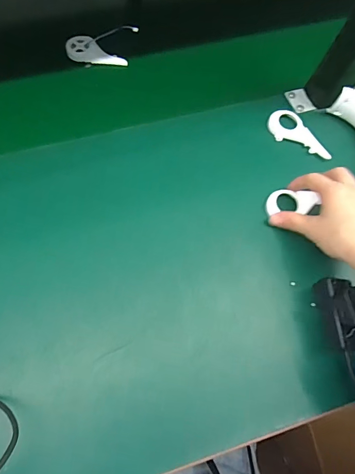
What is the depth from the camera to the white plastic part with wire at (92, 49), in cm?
53.2
